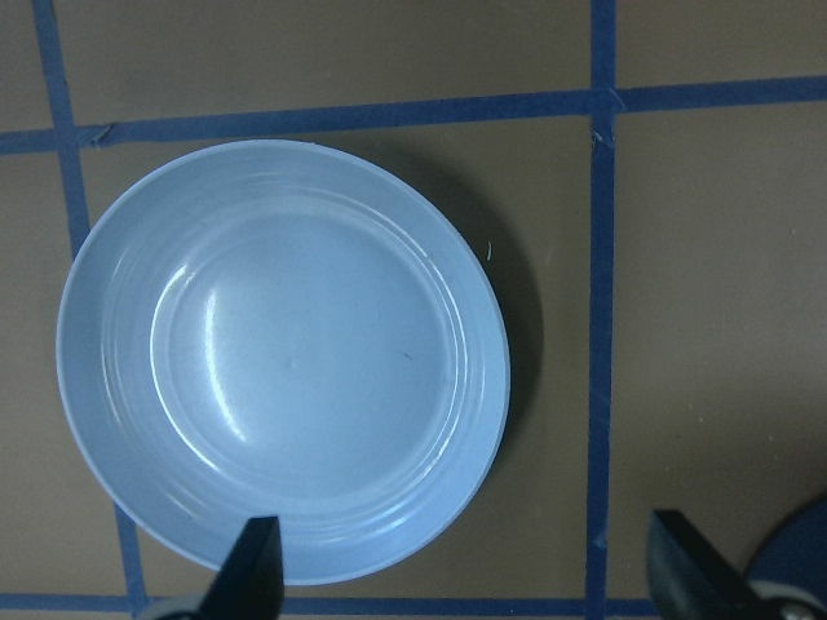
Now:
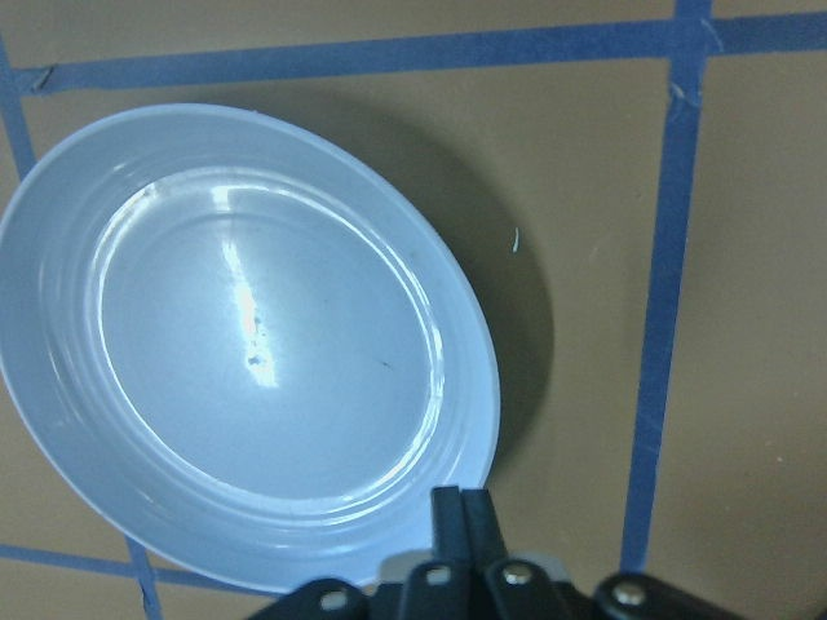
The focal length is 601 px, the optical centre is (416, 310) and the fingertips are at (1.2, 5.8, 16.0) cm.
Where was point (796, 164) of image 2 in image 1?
[683, 187]
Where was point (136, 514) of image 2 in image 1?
[176, 526]
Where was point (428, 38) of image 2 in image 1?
[420, 102]
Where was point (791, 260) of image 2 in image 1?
[688, 257]
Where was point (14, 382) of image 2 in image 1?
[73, 410]
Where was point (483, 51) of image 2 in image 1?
[461, 111]
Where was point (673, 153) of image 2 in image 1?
[599, 181]
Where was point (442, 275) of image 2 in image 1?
[455, 271]
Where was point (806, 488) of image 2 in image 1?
[724, 444]
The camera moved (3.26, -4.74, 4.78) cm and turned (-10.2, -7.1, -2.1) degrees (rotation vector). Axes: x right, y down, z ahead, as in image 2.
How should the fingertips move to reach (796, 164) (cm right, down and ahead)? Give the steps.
Same point in image 1: (683, 187)
Lens distortion: small
Corrected for the turn = (683, 187) rotated by (10.2, 7.1, 2.1) degrees = (804, 70)
Parallax in y = 70 - 164 = -94 px
Pixels from centre = 70 - 310 = -240 px
Depth = (focal length · move down - pixels from centre · move ahead) / parallax = (601 · (-4.74) - (-240) · 4.78) / (-94) = (-2848.74 - (-1147.2)) / (-94) = -1701.54 / (-94) = 18.1 cm
Right of the camera = (x - centre x) · depth / focal length = (796 - 416) · 18.1 / 601 = 11.4 cm
Down from the camera = (y - centre y) · depth / focal length = (164 - 310) · 18.1 / 601 = -4.4 cm
From the fingertips = (right, down, depth) - fingertips = (11.4, -4.4, 18.1) - (1.2, 5.8, 16.0) = (10.2, -10.2, 2.1) cm
Between the fingers? no
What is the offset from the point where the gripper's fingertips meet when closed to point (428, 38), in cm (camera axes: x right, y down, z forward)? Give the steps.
Same point in image 1: (420, 102)
Lens distortion: small
Corrected for the turn = (420, 102) rotated by (10.2, 7.1, 2.1) degrees = (509, -28)
Parallax in x = 509 - 428 = 81 px
Pixels from centre = 509 - 416 = 93 px
Depth = (focal length · move right - pixels from centre · move ahead) / parallax = (601 · 3.26 - 93 · 4.78) / 81 = (1959.26 - 444.54) / 81 = 1514.72 / 81 = 18.7 cm
Right of the camera = (x - centre x) · depth / focal length = (428 - 416) · 18.7 / 601 = 0.4 cm
Down from the camera = (y - centre y) · depth / focal length = (38 - 310) · 18.7 / 601 = -8.5 cm
From the fingertips = (right, down, depth) - fingertips = (0.4, -8.5, 18.7) - (1.2, 5.8, 16.0) = (-0.8, -14.3, 2.7) cm
Between the fingers? no
